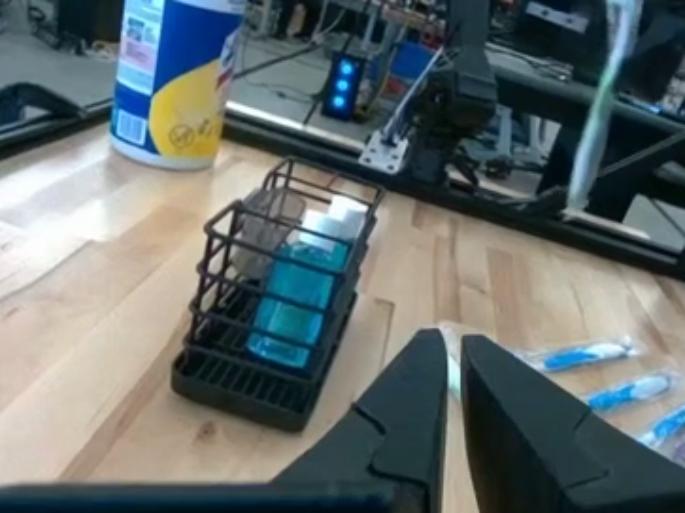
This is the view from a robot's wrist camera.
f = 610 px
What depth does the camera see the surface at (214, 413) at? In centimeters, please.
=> 35.5 centimeters
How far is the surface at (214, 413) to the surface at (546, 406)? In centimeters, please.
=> 30.5 centimeters
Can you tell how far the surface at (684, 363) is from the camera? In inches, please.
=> 21.3 inches
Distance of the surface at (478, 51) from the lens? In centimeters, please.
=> 68.3 centimeters
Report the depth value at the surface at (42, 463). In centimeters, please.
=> 30.3 centimeters
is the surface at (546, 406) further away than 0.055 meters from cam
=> yes
